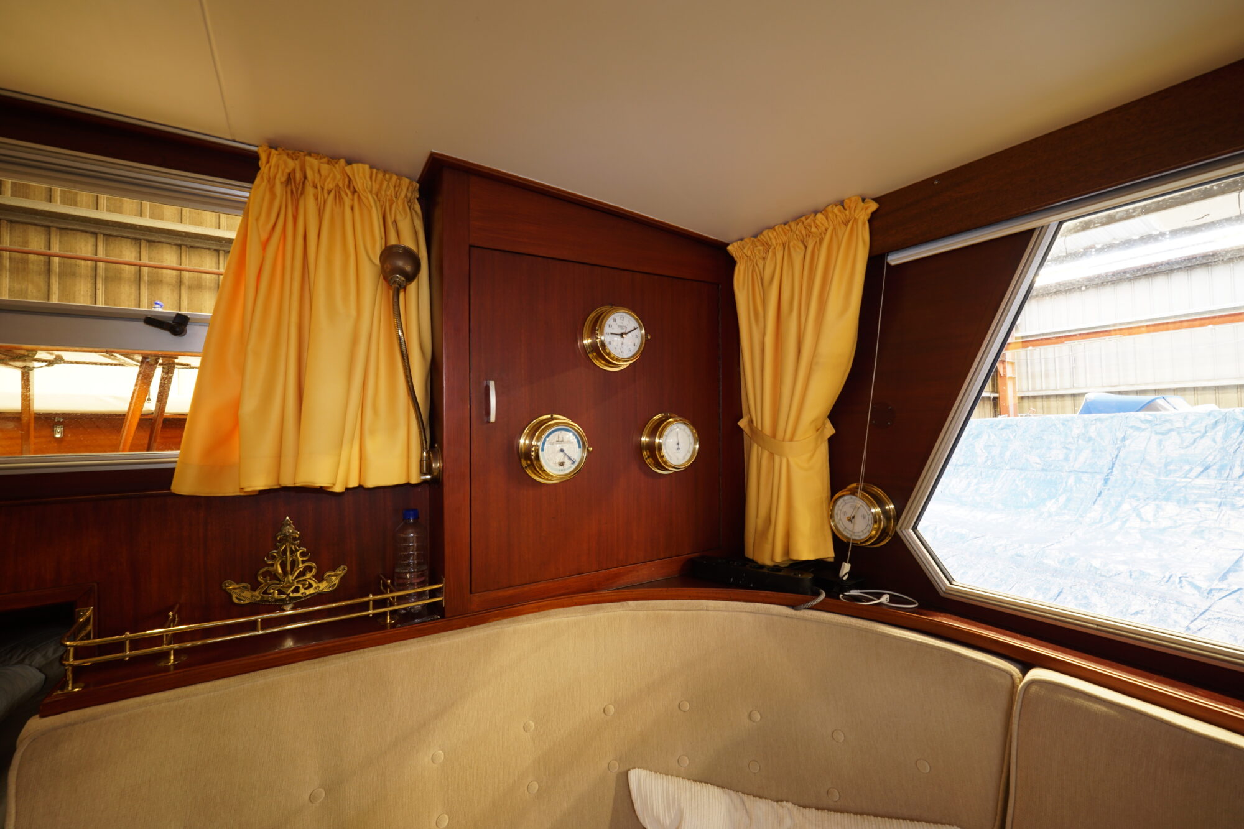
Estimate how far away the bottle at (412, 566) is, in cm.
105.5
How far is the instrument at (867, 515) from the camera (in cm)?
116.6
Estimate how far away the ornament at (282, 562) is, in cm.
100.6
